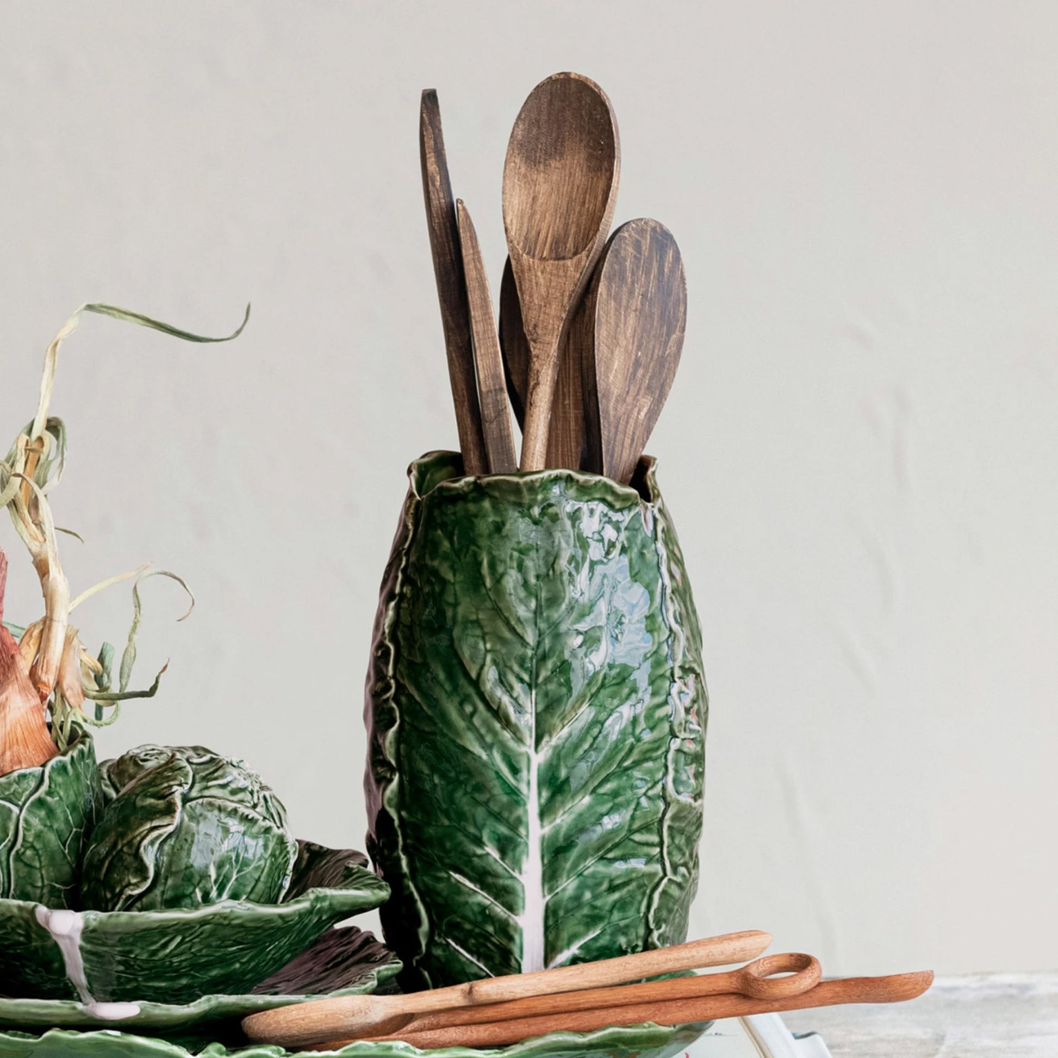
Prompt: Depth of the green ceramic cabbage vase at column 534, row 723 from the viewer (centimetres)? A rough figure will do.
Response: About 87 centimetres.

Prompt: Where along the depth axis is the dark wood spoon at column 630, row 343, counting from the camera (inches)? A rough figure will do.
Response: About 36 inches.

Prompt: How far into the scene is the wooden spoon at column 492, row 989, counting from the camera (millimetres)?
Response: About 831 millimetres.

